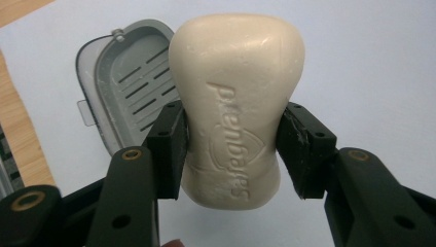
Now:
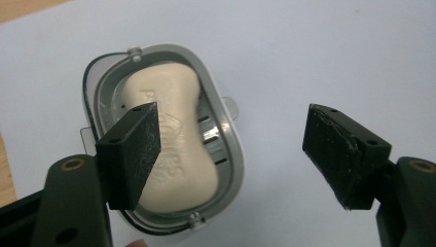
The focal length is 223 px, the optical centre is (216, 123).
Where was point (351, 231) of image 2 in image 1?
hidden
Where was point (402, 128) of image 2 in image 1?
[379, 77]
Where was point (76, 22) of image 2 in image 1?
[77, 12]
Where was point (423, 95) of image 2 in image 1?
[400, 44]
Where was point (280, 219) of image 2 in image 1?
hidden
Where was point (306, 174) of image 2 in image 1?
hidden
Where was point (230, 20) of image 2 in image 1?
out of view
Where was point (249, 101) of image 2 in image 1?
hidden
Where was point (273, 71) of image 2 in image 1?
hidden
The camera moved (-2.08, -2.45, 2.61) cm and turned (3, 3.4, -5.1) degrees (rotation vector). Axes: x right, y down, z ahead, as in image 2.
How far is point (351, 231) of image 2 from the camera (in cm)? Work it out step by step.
Match in image 1: hidden, so can't triangulate
Depth by eye ≈ 18.1 cm
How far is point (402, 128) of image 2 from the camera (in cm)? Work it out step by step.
Match in image 1: (379, 77)
Lens distortion: small
Without the rotation = (379, 77) rotated by (-3, -3.4, 5.1) degrees = (361, 104)
Shift in x = 361 - 402 = -41 px
Pixels from centre = 361 - 216 = 145 px
Depth = (focal length × move right - pixels from centre × move ahead) / shift = (223 × (-2.08) - 145 × 2.61) / (-41) = (-463.84 - 378.45) / (-41) = -842.29 / (-41) = 20.5 cm
